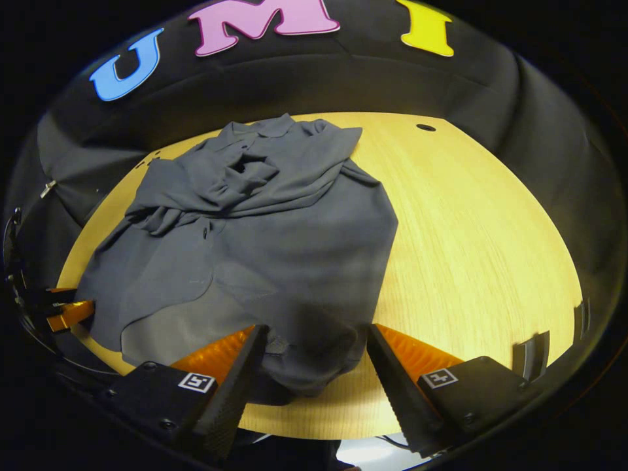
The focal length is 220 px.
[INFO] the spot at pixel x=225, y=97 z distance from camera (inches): 17.6
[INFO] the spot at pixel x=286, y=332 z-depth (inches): 6.2
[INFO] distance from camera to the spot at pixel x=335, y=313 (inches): 6.5
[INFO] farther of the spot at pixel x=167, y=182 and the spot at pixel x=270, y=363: spot at pixel x=167, y=182
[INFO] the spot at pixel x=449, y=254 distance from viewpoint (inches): 7.7
